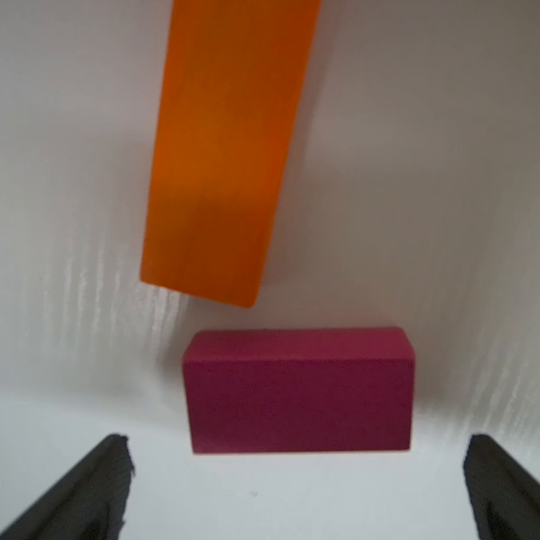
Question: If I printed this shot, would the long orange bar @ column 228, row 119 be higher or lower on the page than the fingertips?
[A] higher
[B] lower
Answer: A

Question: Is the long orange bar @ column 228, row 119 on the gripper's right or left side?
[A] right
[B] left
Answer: B

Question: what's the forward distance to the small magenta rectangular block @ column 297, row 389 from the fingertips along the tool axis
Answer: 0.9 cm

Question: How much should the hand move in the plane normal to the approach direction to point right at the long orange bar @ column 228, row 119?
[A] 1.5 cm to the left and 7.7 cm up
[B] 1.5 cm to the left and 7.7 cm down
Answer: A

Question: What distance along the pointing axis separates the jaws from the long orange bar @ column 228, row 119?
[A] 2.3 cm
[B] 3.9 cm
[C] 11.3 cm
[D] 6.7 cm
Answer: A

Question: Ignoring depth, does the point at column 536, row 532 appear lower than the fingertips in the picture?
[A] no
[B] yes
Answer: B

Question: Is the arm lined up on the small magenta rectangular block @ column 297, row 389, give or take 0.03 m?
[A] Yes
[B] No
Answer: A

